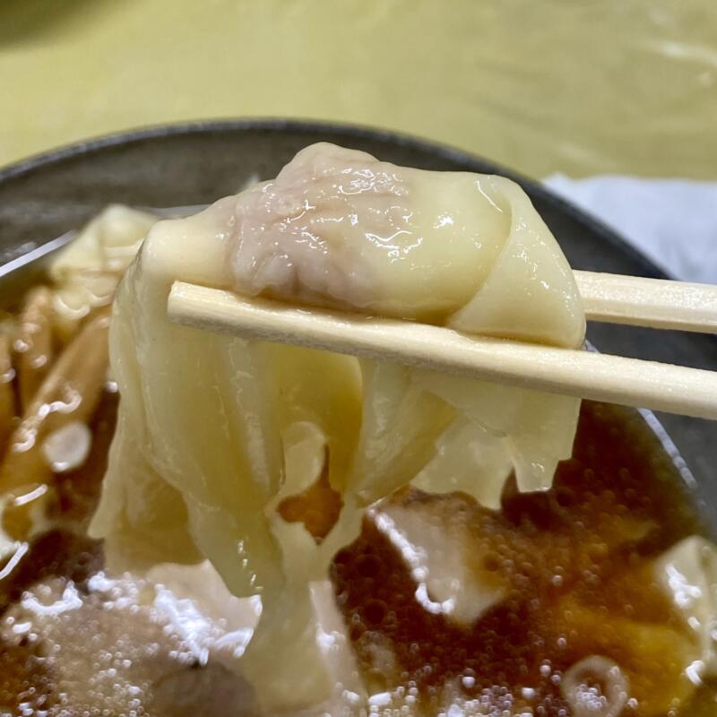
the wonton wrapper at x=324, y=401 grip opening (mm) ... 66
